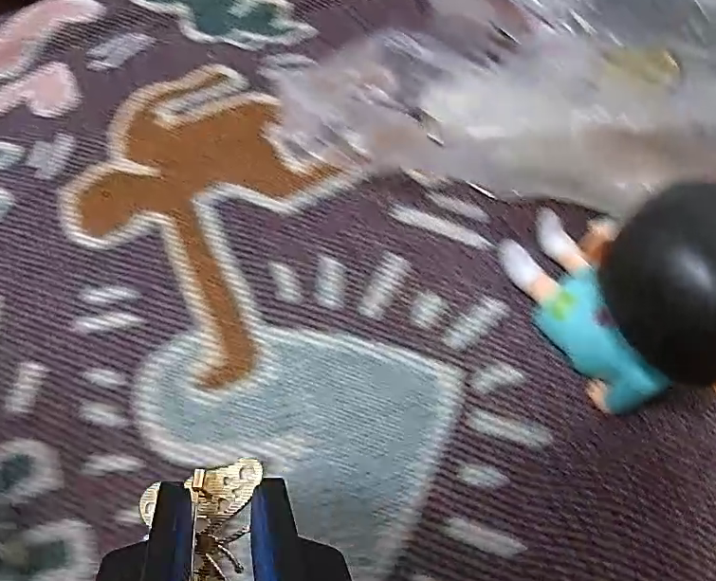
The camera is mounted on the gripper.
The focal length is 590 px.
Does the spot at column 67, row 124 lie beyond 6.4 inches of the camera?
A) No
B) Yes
B
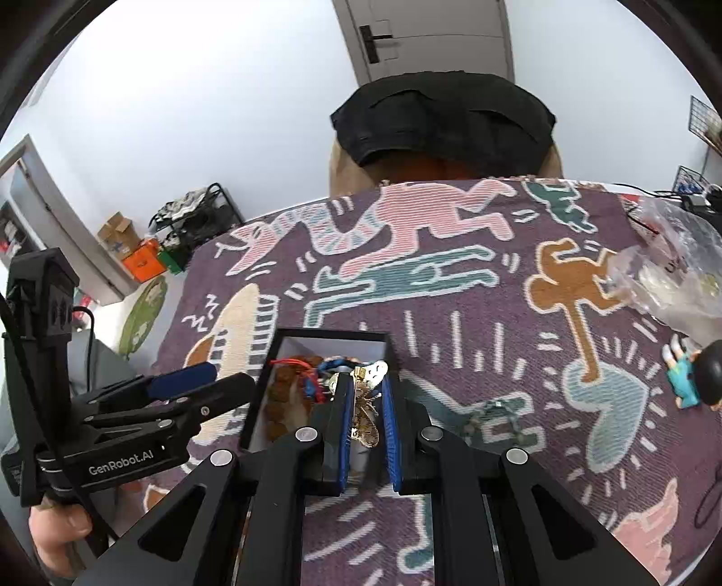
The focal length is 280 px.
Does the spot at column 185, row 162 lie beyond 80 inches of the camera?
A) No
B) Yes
A
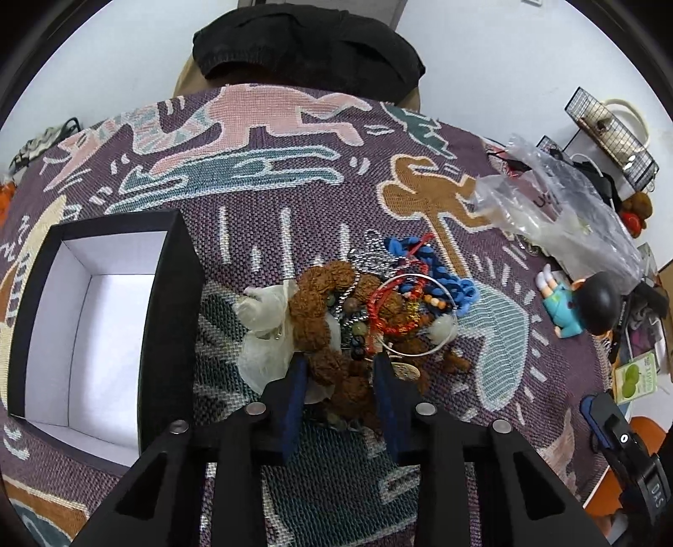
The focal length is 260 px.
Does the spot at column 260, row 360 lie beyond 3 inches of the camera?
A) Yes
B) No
A
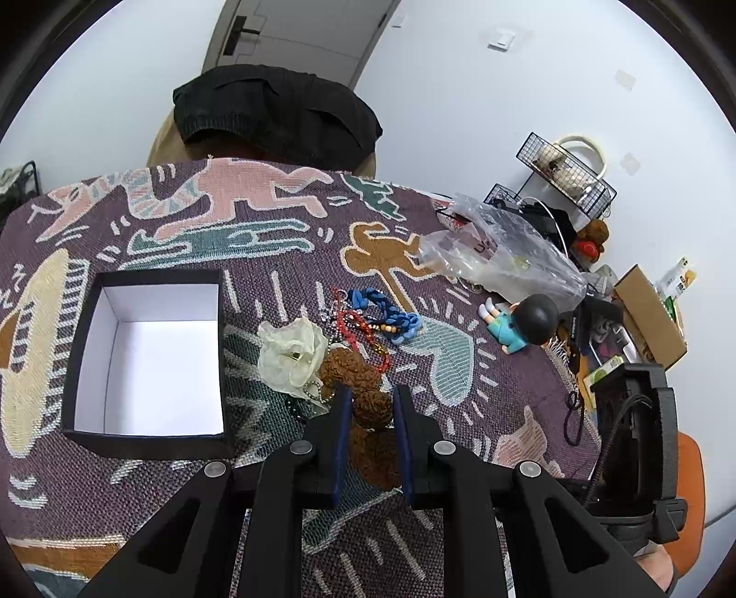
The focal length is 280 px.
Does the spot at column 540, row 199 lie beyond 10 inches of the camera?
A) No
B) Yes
B
